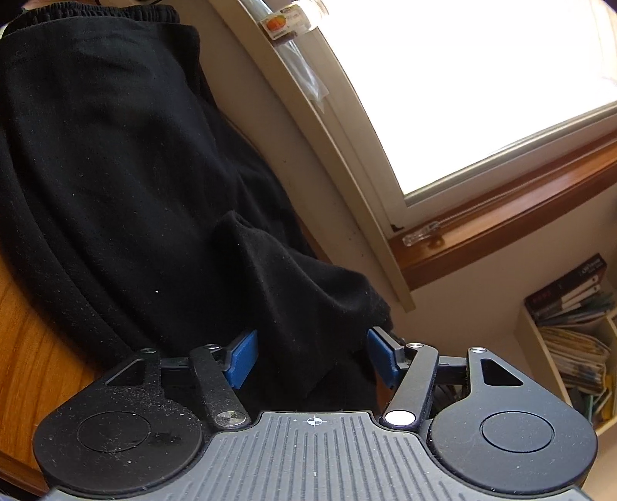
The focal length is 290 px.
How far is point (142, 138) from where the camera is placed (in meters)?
0.134

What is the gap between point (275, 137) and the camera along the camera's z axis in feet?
1.224

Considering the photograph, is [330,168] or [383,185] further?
[383,185]

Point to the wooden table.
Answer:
[27,347]

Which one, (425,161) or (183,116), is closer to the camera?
(183,116)

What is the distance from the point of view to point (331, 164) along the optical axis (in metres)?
0.384

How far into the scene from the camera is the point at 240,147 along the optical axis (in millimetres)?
253

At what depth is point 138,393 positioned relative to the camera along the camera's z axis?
6.1cm

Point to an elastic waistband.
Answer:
[126,10]

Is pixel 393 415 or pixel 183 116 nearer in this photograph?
pixel 393 415

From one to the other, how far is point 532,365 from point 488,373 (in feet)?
3.451

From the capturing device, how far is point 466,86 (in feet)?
1.455

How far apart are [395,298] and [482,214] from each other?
284 millimetres

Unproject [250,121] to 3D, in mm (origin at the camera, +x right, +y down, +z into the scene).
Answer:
(-89, -184, 351)

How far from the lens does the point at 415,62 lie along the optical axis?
411 mm

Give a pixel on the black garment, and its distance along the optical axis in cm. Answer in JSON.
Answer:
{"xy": [116, 174], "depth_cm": 11.4}

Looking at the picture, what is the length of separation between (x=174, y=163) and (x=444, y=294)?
686 millimetres

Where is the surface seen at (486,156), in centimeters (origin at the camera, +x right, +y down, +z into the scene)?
(38.8, -23.5, 55.7)

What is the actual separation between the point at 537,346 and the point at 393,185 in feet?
2.343

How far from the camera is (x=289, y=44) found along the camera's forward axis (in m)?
0.305
